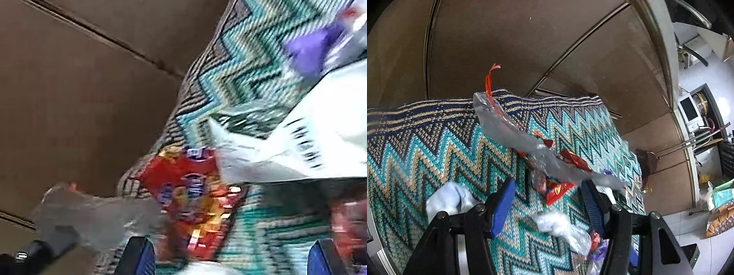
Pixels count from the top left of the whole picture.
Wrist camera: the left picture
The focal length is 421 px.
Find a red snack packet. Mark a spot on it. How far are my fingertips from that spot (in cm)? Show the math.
Where the fingertips would meet: at (233, 258), depth ≈ 12.9 cm
Red snack packet: at (187, 203), depth ≈ 28.7 cm
Ahead = object depth − fingertip depth = 28.7 − 12.9 = 15.8 cm
Right of the fingertips ≈ -3.0 cm
Down from the fingertips ≈ 0.5 cm
Straight-line distance = √(ahead² + right² + down²) = √(15.8² + (-3.0)² + 0.5²) = 16.1 cm
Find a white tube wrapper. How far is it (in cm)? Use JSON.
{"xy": [344, 128], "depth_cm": 15.9}
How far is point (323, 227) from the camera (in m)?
0.220
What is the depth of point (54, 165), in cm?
47.6
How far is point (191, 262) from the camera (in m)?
0.295
